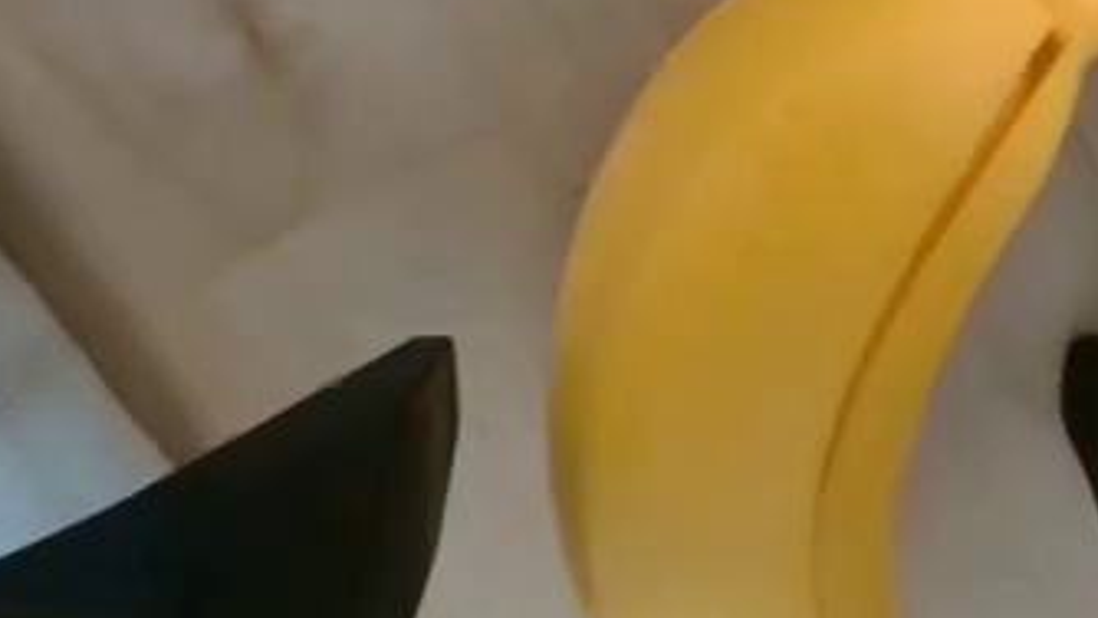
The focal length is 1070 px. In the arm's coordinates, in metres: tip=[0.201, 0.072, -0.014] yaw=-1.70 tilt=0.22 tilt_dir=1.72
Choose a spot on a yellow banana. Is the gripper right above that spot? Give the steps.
Yellow banana: pixel (807, 356)
Going straight down, the gripper lands at: (765, 374)
Error right in the image: about 0.005 m
Error up in the image: about 0.016 m
Image right, in the arm's axes = (cos(yaw), sin(yaw)) = (cos(-1.70), sin(-1.70)) = (-0.129, -0.992)
Image up, in the arm's axes = (-sin(yaw), cos(yaw)) = (0.992, -0.129)
Move = error right * image right + error up * image up = 0.005 * (-0.129, -0.992) + 0.016 * (0.992, -0.129) = (0.015, -0.007) m
New position = tip + move = (0.201, 0.072) + (0.015, -0.007) = (0.216, 0.065) m
Distance to move = sqrt(0.015^2 + (-0.007)^2) = 0.017 m
Lined up (within 0.02 m)? 0.017 < 0.02, so yes
